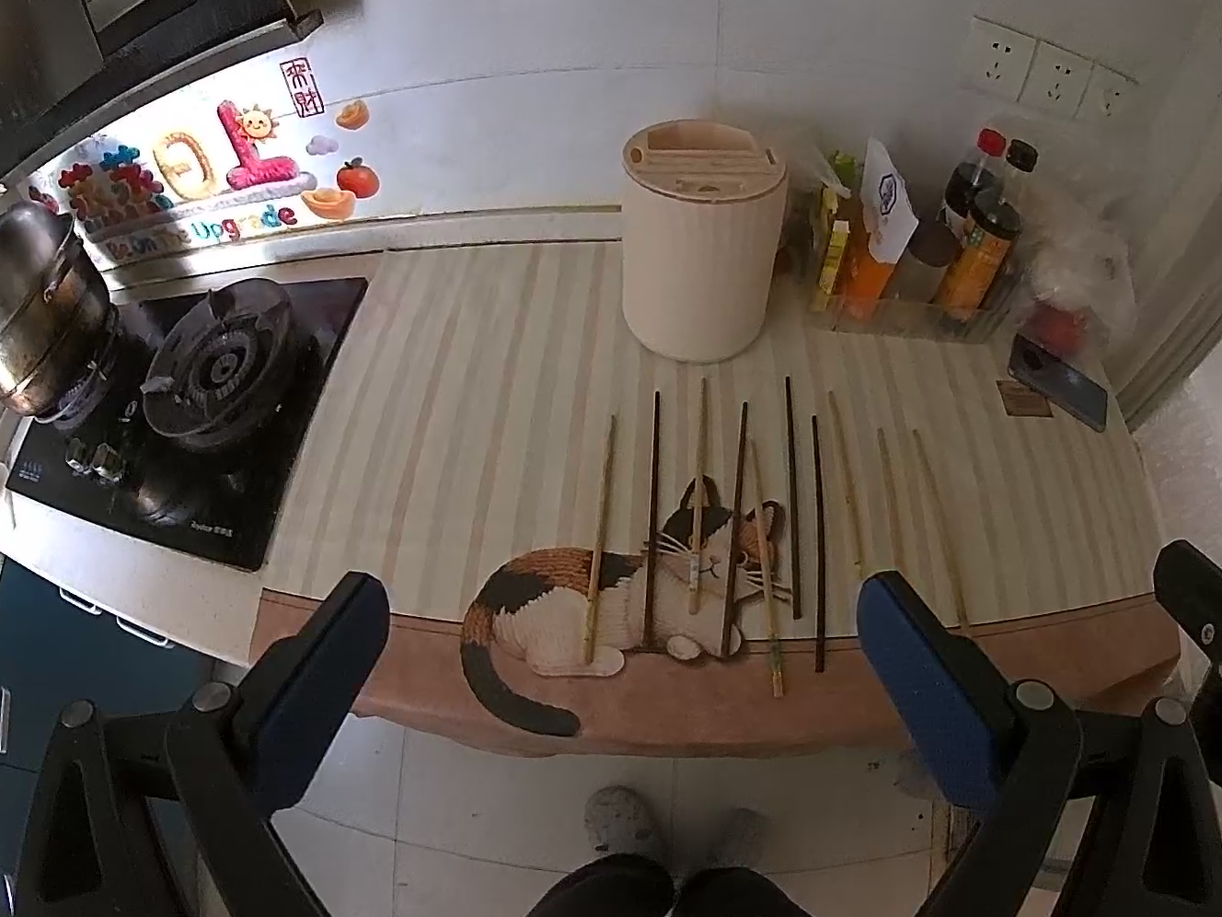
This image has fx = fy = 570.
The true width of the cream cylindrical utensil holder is fifteen centimetres.
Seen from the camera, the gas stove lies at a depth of sixty centimetres.
